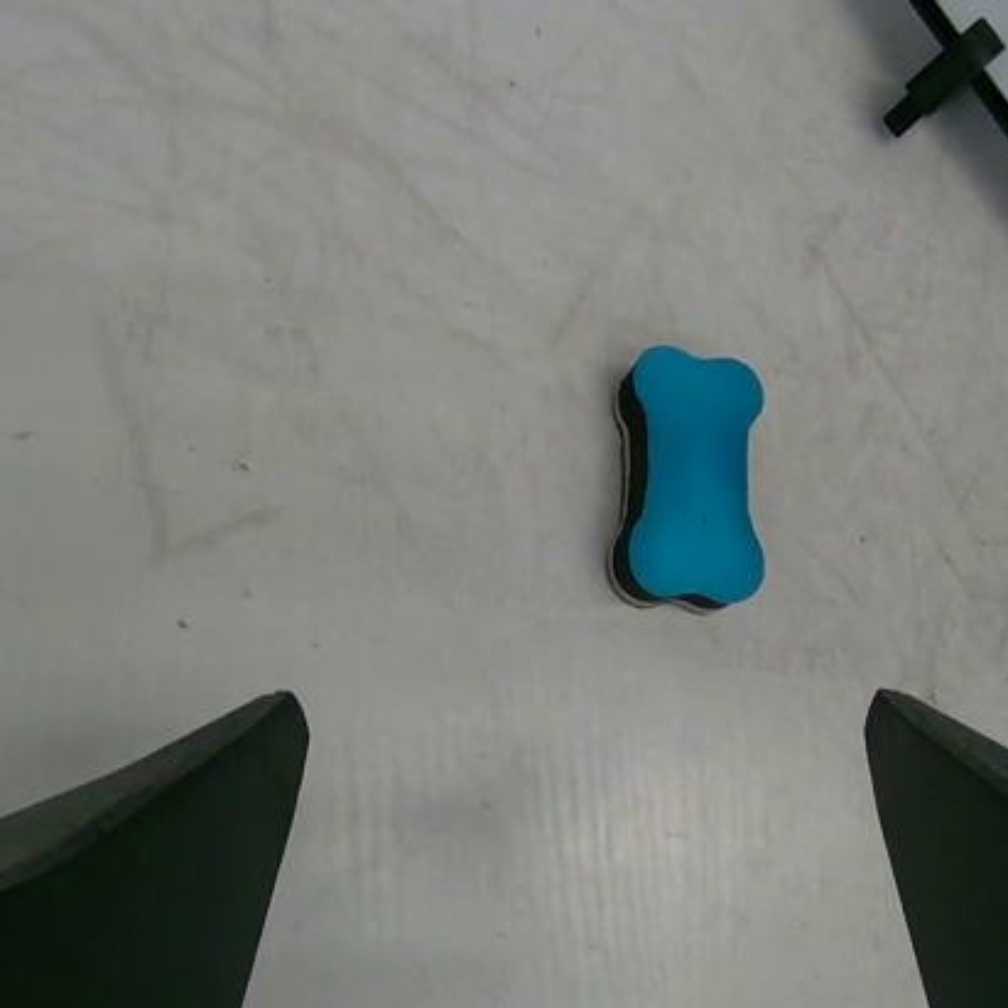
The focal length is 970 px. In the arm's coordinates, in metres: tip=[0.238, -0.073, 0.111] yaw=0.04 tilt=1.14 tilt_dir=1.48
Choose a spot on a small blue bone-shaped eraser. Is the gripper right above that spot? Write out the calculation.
Small blue bone-shaped eraser: pixel (690, 477)
Spot straight below the gripper: (476, 761)
Error right in the image ≈ 0.053 m
Error up in the image ≈ 0.076 m
Image right, in the arm's axes = (cos(yaw), sin(yaw)) = (cos(0.04), sin(0.04)) = (0.999, 0.040)
Image up, in the arm's axes = (-sin(yaw), cos(yaw)) = (-0.040, 0.999)
Move = error right × image right + error up × image up = 0.053 × (0.999, 0.040) + 0.076 × (-0.040, 0.999) = (0.050, 0.078) m
Goal = tip + move = (0.238, -0.073) + (0.050, 0.078) = (0.288, 0.005) m
Length of the move = √(0.050² + 0.078²) = 0.093 m
Lined up (within 0.02 m)? 0.093 ≥ 0.02, so no
